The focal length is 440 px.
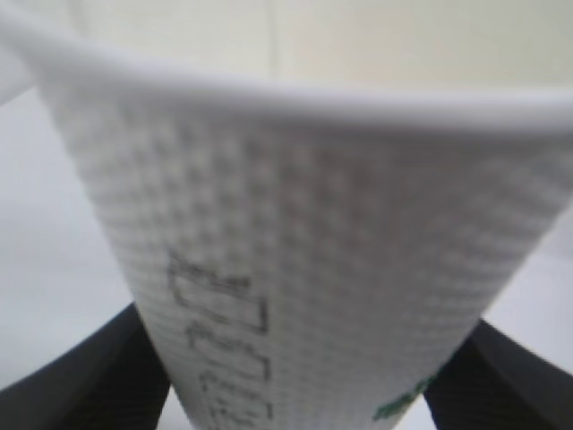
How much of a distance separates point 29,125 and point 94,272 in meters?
0.232

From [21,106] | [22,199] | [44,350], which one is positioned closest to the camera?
[44,350]

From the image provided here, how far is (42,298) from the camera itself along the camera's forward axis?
0.281m

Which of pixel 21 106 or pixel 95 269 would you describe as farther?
pixel 21 106

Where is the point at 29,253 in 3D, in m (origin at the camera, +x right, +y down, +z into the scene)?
(-0.180, 0.038, 0.312)

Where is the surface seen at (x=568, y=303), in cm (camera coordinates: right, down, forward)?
(18.2, 6.6, 28.7)

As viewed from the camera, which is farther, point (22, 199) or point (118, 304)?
point (22, 199)

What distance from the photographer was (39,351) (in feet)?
0.827

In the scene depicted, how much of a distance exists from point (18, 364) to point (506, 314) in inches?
11.35

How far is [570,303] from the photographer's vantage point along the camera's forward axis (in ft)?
0.943

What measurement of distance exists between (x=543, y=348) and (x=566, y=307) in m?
0.042

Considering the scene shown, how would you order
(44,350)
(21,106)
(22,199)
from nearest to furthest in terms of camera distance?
(44,350) → (22,199) → (21,106)

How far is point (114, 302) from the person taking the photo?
28.1cm

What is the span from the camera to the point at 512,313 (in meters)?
0.279

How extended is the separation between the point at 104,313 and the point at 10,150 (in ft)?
0.758

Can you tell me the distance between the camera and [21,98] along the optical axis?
494 millimetres

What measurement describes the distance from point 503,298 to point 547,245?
7.4 centimetres

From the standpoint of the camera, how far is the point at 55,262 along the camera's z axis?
30.6 cm

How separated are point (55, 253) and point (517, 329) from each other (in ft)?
1.012

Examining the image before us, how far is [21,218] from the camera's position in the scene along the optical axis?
1.118ft

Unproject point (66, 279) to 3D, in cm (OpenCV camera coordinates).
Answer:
(-14.6, 5.3, 29.4)

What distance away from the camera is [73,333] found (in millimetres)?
262

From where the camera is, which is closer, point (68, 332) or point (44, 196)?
point (68, 332)
